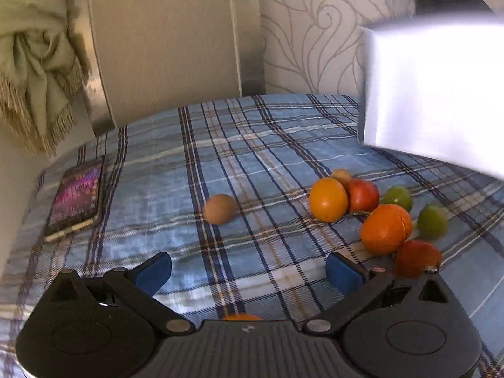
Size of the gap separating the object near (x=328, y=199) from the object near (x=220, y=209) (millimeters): 57
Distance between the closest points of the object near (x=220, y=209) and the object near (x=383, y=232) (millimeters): 96
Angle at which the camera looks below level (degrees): 37
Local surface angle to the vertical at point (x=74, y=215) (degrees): 89
